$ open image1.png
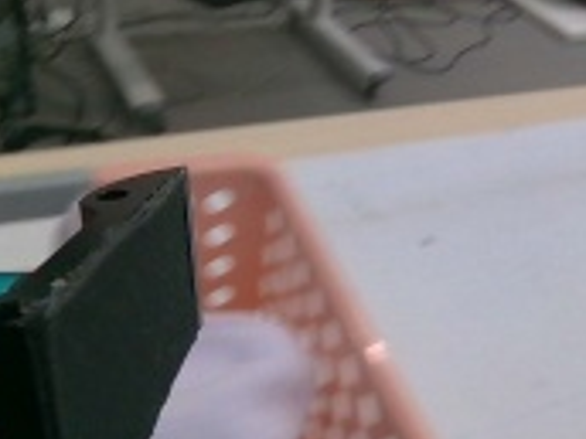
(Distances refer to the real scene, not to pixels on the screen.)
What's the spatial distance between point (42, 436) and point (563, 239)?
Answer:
roughly 0.369 m
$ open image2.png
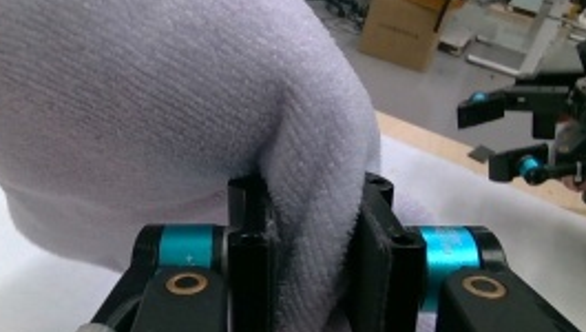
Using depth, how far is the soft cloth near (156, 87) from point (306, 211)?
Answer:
roughly 0.036 m
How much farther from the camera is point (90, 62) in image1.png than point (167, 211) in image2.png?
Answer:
1.814 m
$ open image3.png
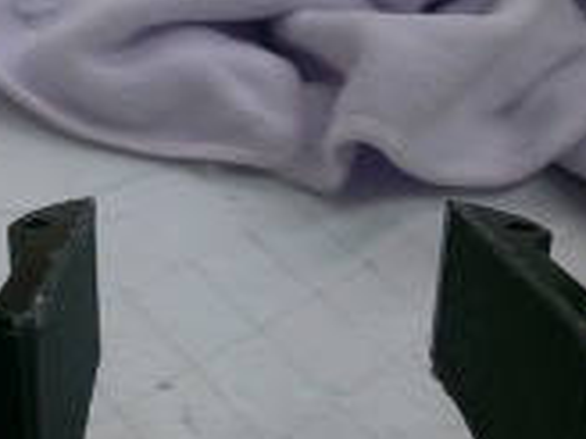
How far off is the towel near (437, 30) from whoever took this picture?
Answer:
roughly 0.228 m
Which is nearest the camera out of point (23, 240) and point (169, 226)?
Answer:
point (23, 240)
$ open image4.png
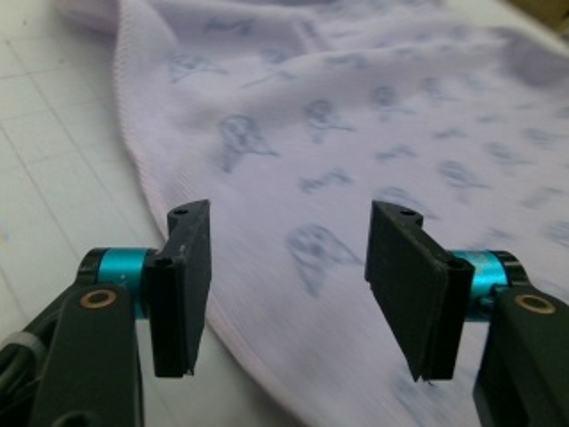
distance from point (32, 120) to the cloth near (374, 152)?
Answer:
roughly 0.155 m
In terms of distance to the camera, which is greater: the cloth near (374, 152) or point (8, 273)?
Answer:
the cloth near (374, 152)
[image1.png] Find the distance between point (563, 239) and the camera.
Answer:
roughly 0.396 m
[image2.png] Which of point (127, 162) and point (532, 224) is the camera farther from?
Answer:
point (532, 224)
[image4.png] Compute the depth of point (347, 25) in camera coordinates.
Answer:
roughly 0.285 m
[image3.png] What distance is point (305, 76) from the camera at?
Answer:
roughly 0.235 m
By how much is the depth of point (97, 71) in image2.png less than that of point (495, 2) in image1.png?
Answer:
2.422 m
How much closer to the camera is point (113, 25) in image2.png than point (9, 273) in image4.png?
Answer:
0.020 m
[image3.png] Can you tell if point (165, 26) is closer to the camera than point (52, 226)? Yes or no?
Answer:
no
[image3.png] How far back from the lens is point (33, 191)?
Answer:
roughly 0.189 m
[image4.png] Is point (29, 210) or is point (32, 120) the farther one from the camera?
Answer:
point (32, 120)
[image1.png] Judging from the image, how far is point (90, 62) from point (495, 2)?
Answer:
roughly 1.398 m
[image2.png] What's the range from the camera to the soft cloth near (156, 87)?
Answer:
roughly 0.087 m
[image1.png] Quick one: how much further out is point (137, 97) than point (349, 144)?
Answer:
roughly 1.210 m
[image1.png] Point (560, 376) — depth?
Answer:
roughly 0.317 m
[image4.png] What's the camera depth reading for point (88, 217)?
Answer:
roughly 0.125 m
